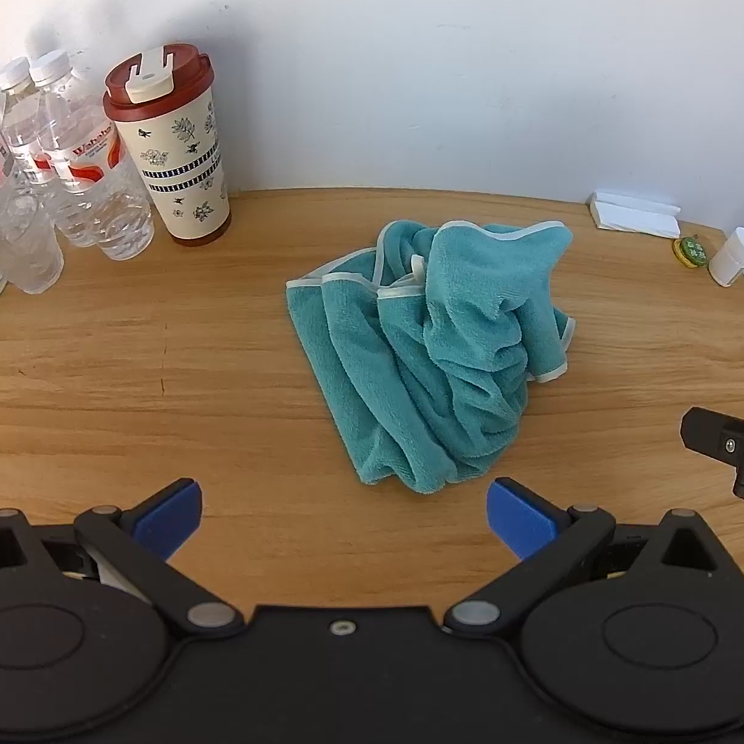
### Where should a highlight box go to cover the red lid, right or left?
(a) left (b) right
a

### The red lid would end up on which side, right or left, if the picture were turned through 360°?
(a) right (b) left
b

